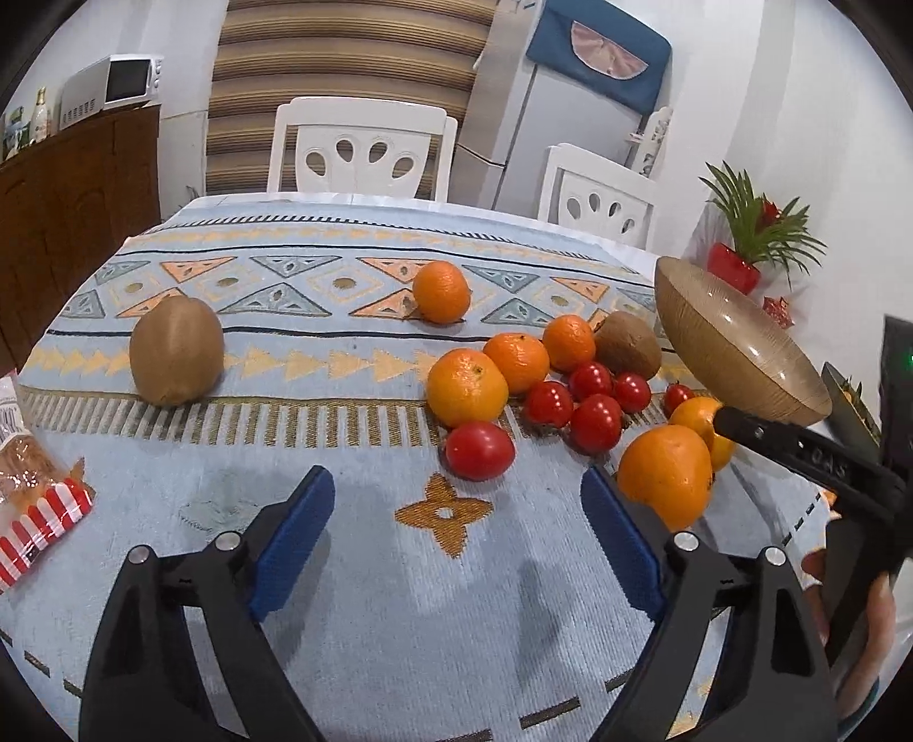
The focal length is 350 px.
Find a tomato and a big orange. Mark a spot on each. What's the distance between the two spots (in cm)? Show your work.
Tomato: pixel (480, 452), depth ≈ 15.4 cm
Big orange: pixel (464, 387), depth ≈ 17.4 cm
Gap across the image ≈ 2.9 cm
Depth gap = 17.4 - 15.4 = 2.0 cm
Total distance = √(gap across the image² + depth gap²) = √(2.9² + 2.0²) = 3.5 cm
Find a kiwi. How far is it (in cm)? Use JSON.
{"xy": [176, 343], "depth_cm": 12.9}
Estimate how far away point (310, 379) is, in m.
0.19
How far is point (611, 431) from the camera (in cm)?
18.1
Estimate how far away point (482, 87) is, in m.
1.09
